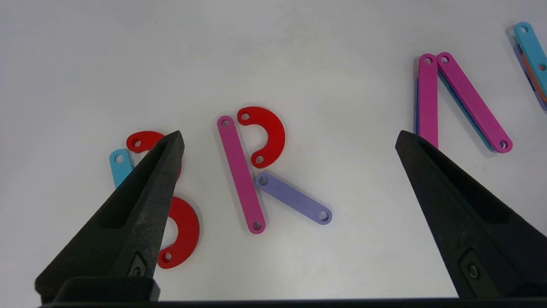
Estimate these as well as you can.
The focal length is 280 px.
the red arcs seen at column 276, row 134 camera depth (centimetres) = 30
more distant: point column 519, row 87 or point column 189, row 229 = point column 519, row 87
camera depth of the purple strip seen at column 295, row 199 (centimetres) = 28
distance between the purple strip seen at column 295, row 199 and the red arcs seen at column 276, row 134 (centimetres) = 7
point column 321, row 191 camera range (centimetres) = 29
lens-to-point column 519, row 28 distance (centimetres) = 33
